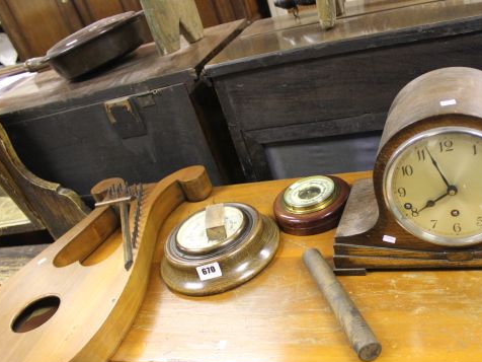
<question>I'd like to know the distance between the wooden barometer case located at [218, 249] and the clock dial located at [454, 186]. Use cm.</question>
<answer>29.9</answer>
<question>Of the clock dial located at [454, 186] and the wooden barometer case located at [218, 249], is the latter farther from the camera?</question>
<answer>yes</answer>
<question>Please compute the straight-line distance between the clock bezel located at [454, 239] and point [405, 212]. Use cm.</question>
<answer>6.1</answer>
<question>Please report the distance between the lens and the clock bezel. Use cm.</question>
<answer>64.9</answer>
